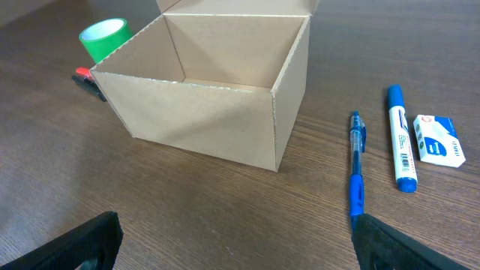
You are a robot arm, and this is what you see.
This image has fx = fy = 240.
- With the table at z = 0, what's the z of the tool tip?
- approx. 0.126 m
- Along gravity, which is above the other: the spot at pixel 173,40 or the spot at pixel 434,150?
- the spot at pixel 173,40
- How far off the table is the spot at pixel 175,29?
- approx. 0.084 m
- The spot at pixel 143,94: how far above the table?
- approx. 0.082 m
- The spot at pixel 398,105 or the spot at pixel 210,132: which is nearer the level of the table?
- the spot at pixel 398,105
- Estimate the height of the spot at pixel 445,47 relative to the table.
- approx. 0.000 m
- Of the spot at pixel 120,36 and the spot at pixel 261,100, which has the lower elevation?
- the spot at pixel 120,36
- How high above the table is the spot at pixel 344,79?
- approx. 0.000 m
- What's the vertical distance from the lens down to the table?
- approx. 0.219 m
